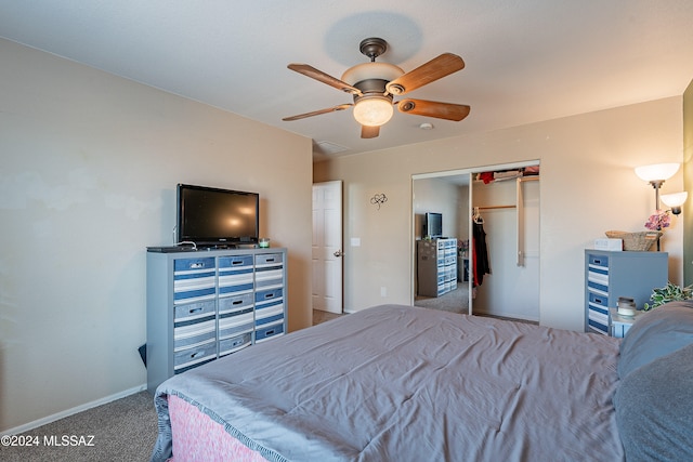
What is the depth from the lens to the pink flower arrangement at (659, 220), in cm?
268.2
